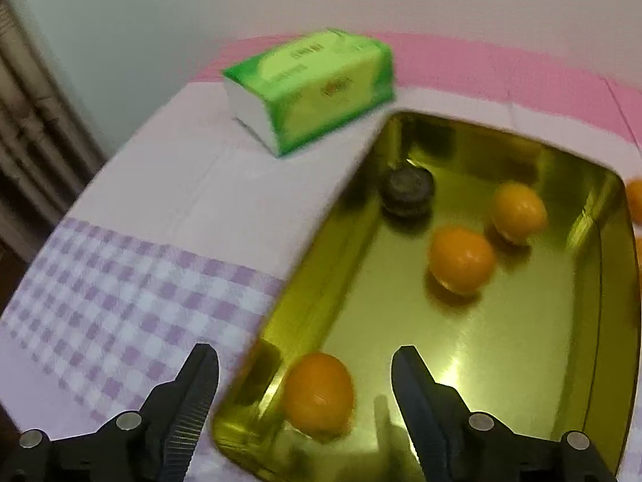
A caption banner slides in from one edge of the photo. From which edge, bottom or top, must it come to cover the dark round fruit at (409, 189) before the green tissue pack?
Bottom.
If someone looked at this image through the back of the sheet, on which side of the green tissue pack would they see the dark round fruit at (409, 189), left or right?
Left.
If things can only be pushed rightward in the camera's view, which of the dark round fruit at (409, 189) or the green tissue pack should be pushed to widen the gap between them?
The dark round fruit.
